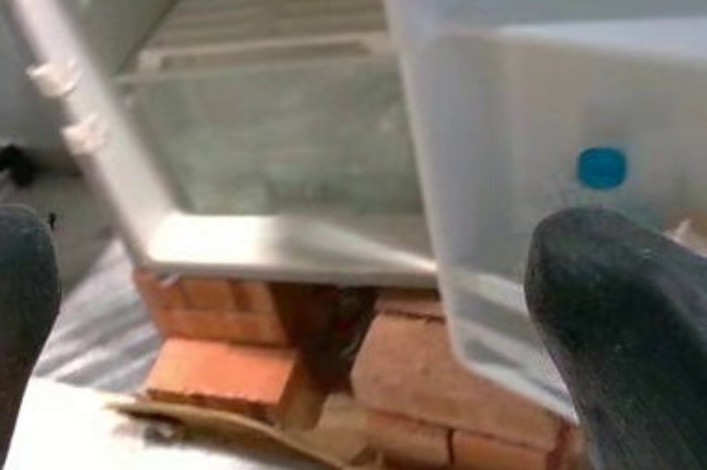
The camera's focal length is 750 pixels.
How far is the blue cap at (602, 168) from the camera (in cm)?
48.4
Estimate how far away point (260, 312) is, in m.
1.000
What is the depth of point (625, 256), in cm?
7.9
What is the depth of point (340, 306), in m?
1.129
